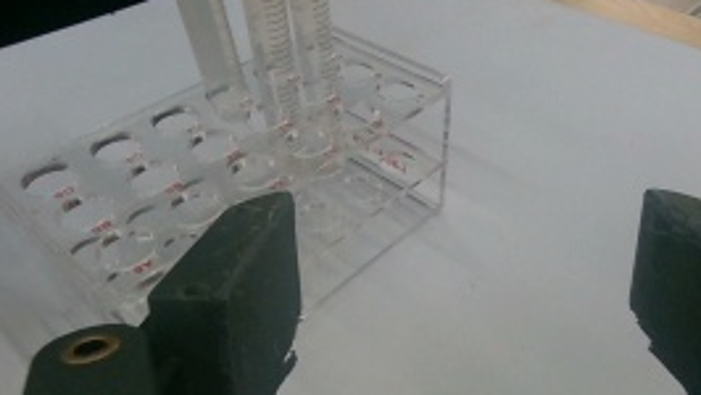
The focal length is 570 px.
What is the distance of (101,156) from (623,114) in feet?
0.927

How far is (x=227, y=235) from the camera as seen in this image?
0.089 meters

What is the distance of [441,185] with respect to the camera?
0.883 feet

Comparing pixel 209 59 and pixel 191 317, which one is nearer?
pixel 191 317

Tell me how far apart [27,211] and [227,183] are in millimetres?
61

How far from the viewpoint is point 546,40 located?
40.8 centimetres

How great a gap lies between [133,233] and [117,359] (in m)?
0.124

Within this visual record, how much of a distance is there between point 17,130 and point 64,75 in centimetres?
6.2

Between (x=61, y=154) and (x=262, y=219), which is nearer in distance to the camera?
(x=262, y=219)

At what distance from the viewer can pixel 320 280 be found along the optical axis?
9.97 inches

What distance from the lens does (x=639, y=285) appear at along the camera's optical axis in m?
0.095

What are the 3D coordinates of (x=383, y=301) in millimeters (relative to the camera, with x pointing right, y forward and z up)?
(14, 243, -44)

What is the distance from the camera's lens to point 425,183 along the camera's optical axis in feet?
0.971

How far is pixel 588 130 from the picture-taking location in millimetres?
326

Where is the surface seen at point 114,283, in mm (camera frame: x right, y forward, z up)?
(-67, 172, -25)

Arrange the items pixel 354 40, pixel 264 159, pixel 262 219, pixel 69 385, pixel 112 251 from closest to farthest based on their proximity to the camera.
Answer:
pixel 69 385
pixel 262 219
pixel 112 251
pixel 264 159
pixel 354 40

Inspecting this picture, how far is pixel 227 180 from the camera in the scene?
0.203 metres

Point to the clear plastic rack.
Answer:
[225, 198]
